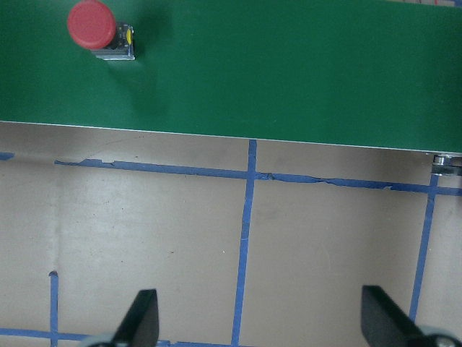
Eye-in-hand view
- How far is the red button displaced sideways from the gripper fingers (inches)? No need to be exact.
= left by 5
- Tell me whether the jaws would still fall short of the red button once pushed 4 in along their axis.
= Yes
